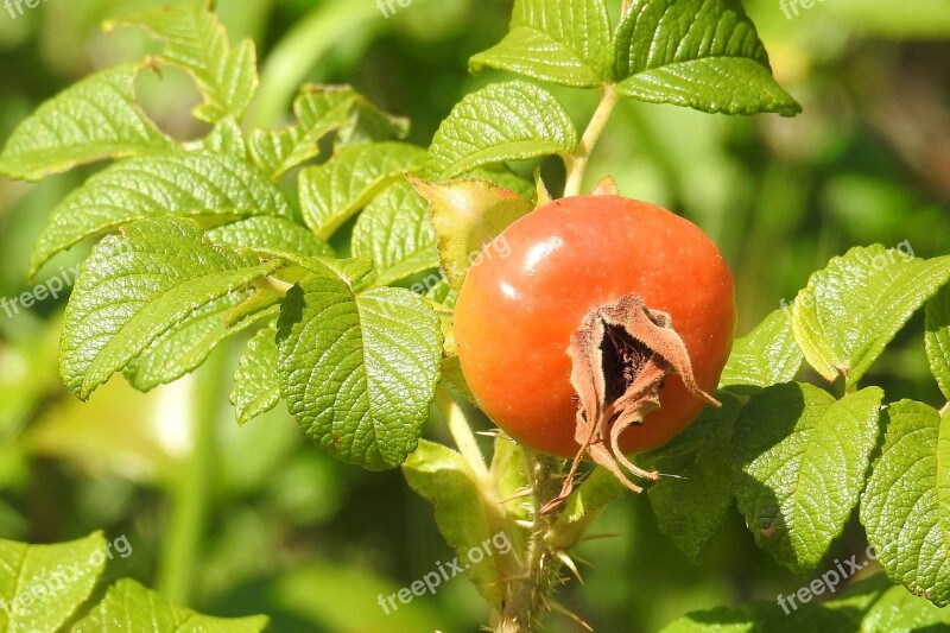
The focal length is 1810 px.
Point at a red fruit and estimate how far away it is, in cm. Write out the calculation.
Pixel: (576, 284)
Endpoints: (462, 365), (723, 260)
Size in the image = sqrt((723 - 462)**2 + (365 - 260)**2) = 281 px
Physical size ~ 2.4 cm
Depth = focal length * physical size / size in the image = 1810 * 2.4 / 281 = 15.5 cm
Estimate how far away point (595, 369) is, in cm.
15.1
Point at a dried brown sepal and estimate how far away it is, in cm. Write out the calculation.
Pixel: (620, 383)
Endpoints: (553, 508), (644, 304)
Size in the image = sqrt((644 - 553)**2 + (508 - 304)**2) = 223 px
Physical size ~ 1.9 cm
Depth = focal length * physical size / size in the image = 1810 * 1.9 / 223 = 15.4 cm
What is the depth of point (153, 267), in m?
0.16
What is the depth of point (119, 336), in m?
0.16
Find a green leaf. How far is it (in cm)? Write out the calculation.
Pixel: (159, 197)
Endpoints: (50, 219), (266, 178)
Size in the image = sqrt((266 - 50)**2 + (219 - 178)**2) = 220 px
Physical size ~ 2.3 cm
Depth = focal length * physical size / size in the image = 1810 * 2.3 / 220 = 18.9 cm
